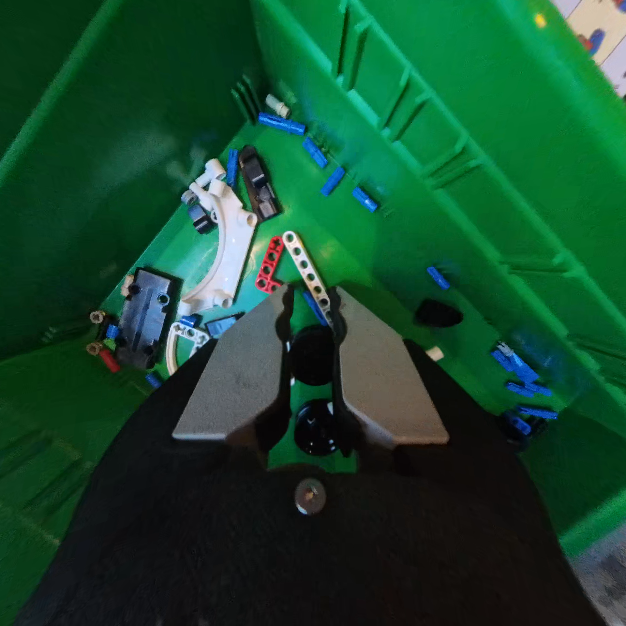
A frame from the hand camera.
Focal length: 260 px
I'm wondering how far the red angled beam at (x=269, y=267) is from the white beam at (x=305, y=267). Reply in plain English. Straight-line distance, the white beam at (x=305, y=267) to the red angled beam at (x=269, y=267): 2.0 cm.
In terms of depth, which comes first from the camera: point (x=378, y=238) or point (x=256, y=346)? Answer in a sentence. In this photo, of point (x=378, y=238) and point (x=256, y=346), the one closer to the camera is point (x=256, y=346).
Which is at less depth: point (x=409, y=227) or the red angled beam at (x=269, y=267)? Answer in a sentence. For point (x=409, y=227) versus the red angled beam at (x=269, y=267), closer to the camera is point (x=409, y=227).
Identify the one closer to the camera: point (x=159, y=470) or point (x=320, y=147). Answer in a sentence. In this photo, of point (x=159, y=470) and point (x=320, y=147), the one closer to the camera is point (x=159, y=470).
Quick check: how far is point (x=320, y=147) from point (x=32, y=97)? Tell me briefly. The distance from point (x=320, y=147) to point (x=32, y=97) is 10.1 cm.
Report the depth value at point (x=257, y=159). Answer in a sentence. The estimated depth of point (x=257, y=159) from the camera is 13.3 cm.
